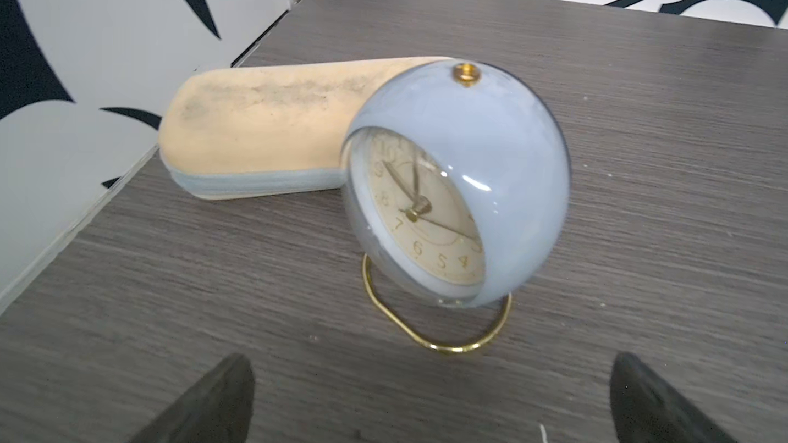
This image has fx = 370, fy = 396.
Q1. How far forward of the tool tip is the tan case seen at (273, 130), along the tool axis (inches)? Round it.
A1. roughly 4 in

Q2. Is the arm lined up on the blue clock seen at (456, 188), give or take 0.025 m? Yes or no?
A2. no

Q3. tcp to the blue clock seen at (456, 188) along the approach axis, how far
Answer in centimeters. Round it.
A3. roughly 3 cm

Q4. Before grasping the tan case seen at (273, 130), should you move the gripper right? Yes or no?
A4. no

